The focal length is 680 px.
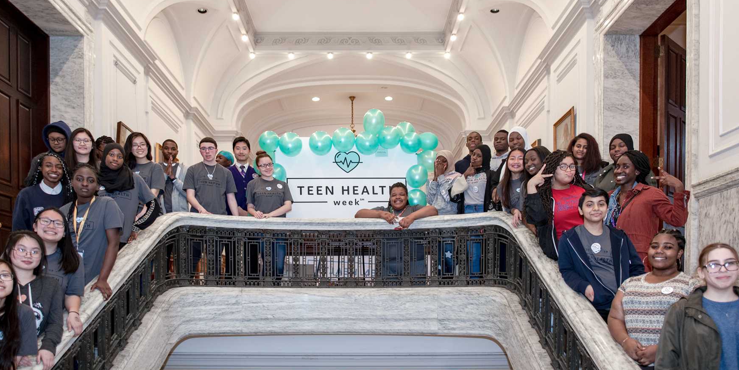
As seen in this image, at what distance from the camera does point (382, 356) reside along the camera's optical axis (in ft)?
21.9

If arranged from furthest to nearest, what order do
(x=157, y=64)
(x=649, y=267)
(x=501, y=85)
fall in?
1. (x=501, y=85)
2. (x=157, y=64)
3. (x=649, y=267)

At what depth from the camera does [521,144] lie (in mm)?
6992

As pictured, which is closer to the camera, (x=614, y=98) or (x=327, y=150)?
(x=614, y=98)

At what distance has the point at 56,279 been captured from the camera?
3.89m

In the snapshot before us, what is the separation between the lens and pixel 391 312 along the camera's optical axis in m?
6.32

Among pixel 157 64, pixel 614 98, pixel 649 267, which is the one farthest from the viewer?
pixel 157 64

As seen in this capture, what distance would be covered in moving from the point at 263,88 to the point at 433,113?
214 inches

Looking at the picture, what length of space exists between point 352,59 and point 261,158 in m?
7.97

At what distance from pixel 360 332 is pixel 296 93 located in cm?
1077

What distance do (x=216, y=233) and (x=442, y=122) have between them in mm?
13429

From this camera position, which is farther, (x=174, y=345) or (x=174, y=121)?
(x=174, y=121)

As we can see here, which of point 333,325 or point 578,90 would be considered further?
point 578,90

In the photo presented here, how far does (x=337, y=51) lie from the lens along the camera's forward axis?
13.9 m

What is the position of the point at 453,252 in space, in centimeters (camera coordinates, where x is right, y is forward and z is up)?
(79, 640, -63)

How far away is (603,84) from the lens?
26.1 feet

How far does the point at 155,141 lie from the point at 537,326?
7646 millimetres

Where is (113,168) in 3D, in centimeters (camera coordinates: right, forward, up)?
(-199, 524, 13)

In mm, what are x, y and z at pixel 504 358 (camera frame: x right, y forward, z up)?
(1342, 6773, -1719)

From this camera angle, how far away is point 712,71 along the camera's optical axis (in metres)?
5.22

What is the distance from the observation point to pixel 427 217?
21.0 ft

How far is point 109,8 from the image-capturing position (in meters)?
8.16

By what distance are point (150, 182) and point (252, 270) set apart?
1.28m
